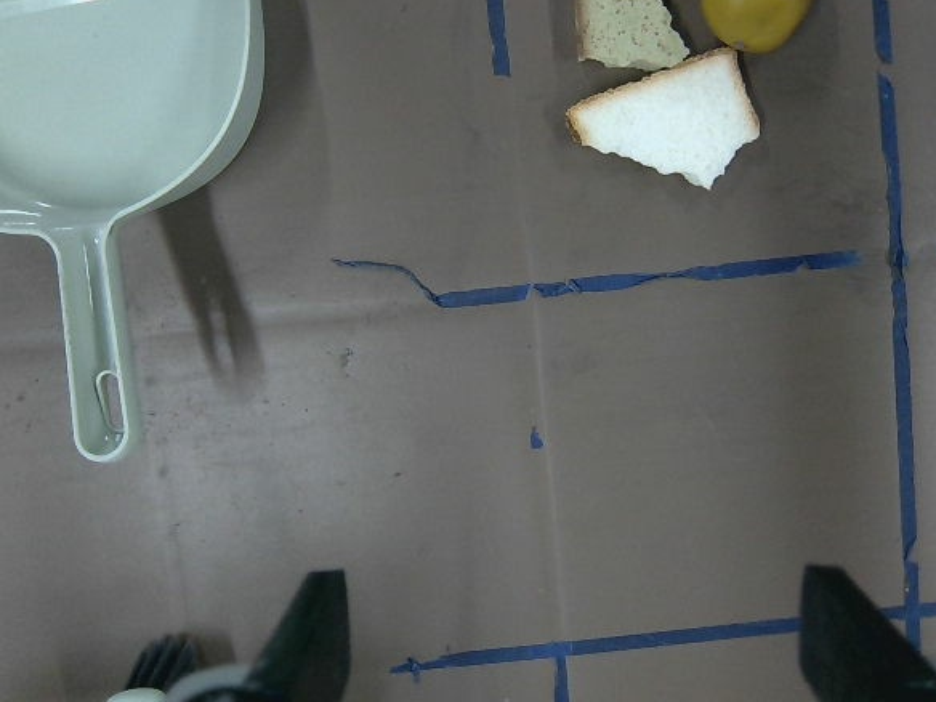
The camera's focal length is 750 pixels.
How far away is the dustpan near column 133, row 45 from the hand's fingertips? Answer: 441 mm
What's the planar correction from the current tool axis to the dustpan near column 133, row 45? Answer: 246 mm left, then 190 mm up
